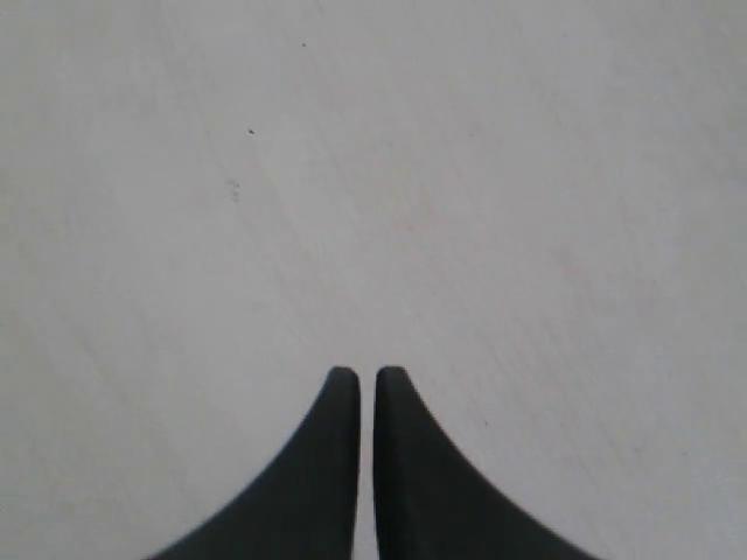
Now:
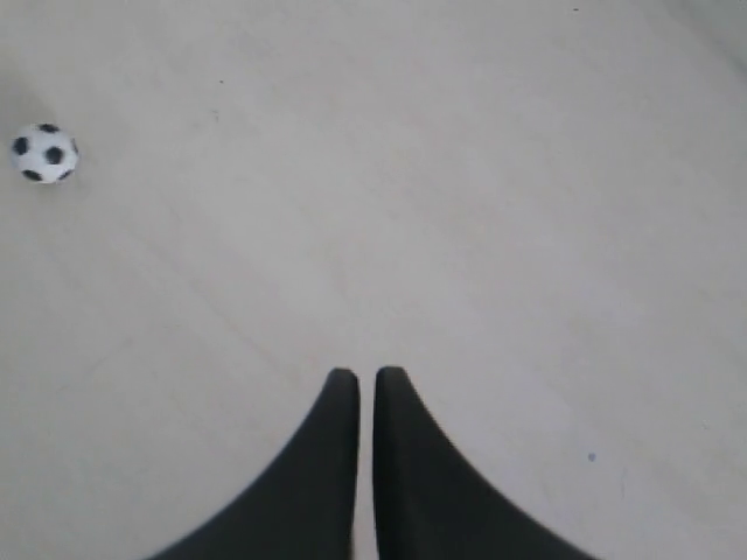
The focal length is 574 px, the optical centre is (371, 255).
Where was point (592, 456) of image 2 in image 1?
out of view
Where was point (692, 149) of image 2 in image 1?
out of view
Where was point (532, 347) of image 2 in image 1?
out of view
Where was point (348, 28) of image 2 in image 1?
[485, 56]
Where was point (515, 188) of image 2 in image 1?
[708, 426]
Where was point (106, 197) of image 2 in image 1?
[51, 288]
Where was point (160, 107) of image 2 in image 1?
[145, 152]
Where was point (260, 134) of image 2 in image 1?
[294, 232]
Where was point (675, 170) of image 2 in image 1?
out of view
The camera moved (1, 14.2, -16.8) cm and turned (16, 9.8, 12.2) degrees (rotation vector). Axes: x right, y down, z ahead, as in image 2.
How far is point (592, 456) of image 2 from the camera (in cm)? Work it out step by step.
Match in image 1: out of view, so can't triangulate
Depth ≈ 34.1 cm
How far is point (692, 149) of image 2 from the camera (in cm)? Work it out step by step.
Match in image 1: out of view, so can't triangulate
Depth ≈ 39.0 cm
